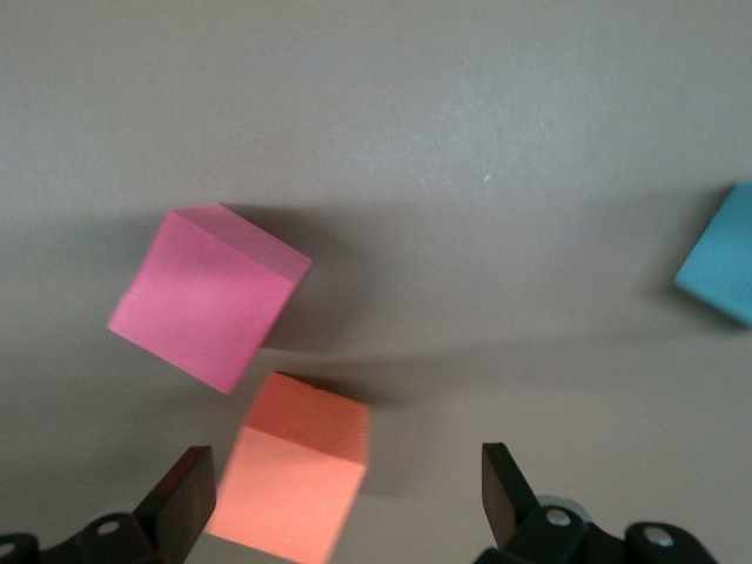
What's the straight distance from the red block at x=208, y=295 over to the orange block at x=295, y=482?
9.7 centimeters

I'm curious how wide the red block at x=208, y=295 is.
5.9 centimeters

